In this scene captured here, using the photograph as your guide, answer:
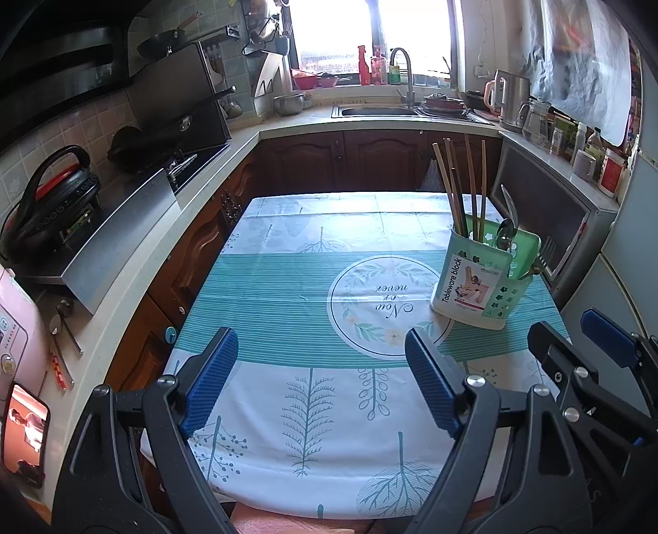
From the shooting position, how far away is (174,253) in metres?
0.476

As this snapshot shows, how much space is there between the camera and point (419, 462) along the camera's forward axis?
20.2cm

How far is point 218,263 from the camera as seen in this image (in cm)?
49.4

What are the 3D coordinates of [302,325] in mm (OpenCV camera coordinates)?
(-34, 96, 366)

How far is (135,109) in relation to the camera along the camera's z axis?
71.5cm

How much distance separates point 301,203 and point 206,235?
0.263 meters

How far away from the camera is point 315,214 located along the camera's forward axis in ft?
1.931

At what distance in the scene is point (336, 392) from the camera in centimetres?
28.4

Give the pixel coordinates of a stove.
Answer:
(165, 164)

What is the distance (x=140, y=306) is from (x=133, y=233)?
0.151m

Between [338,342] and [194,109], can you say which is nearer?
[338,342]

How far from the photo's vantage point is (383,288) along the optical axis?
0.399 m

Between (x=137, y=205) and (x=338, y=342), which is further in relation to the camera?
(x=137, y=205)

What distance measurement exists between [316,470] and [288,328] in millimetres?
208

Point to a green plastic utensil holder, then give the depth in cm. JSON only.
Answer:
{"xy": [485, 284], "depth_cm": 27.4}

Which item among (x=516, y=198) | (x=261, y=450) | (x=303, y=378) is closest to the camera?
(x=261, y=450)

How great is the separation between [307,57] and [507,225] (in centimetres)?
158.0

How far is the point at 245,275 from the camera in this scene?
458 millimetres

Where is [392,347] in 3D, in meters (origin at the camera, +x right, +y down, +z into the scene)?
(0.091, 0.118, 0.321)
